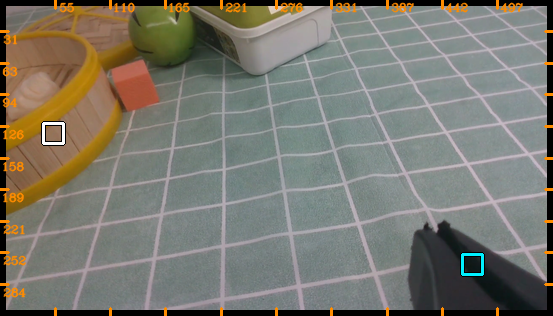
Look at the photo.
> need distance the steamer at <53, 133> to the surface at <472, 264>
33.0 cm.
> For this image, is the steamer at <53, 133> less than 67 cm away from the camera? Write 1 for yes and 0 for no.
1
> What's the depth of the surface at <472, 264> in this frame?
9.0 cm.
